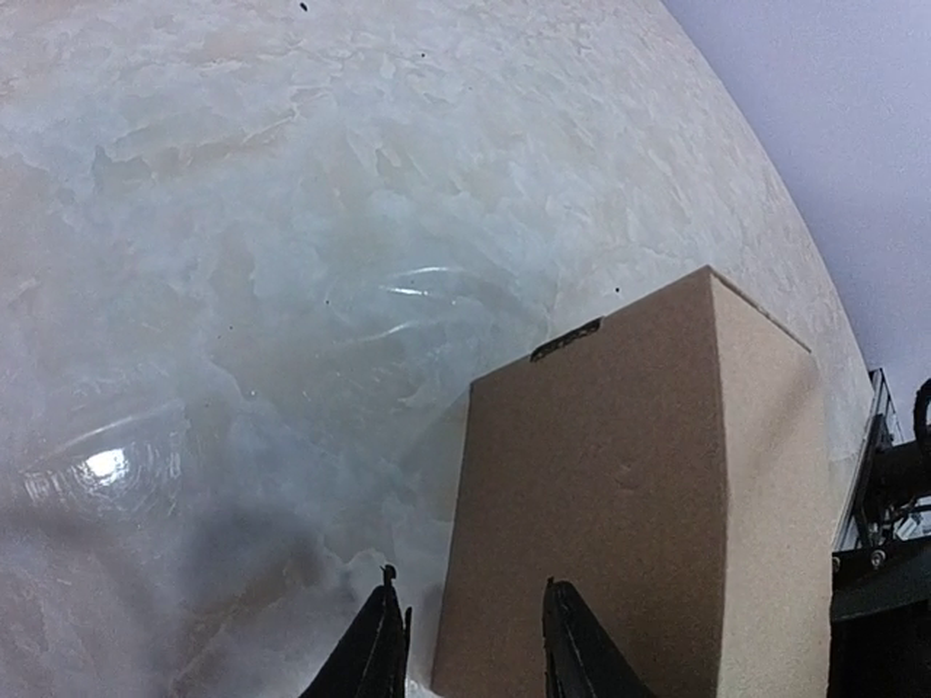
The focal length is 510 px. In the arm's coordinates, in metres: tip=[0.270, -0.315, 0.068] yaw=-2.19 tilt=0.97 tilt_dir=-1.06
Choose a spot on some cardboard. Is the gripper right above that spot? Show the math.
Cardboard: pixel (645, 466)
Where the gripper would land: (364, 584)
Offset right in the image ≈ 0.032 m
Offset up in the image ≈ 0.027 m
Image right, in the arm's axes = (cos(yaw), sin(yaw)) = (cos(-2.19), sin(-2.19)) = (-0.580, -0.814)
Image up, in the arm's axes = (-sin(yaw), cos(yaw)) = (0.814, -0.580)
Move = offset right × image right + offset up × image up = 0.032 × (-0.580, -0.814) + 0.027 × (0.814, -0.580) = (0.003, -0.042) m
Target = tip + move = (0.270, -0.315) + (0.003, -0.042) = (0.273, -0.357) m
Distance to move = √(0.003² + (-0.042)²) = 0.042 m
Lined up (within 0.02 m)? 0.042 ≥ 0.02, so no
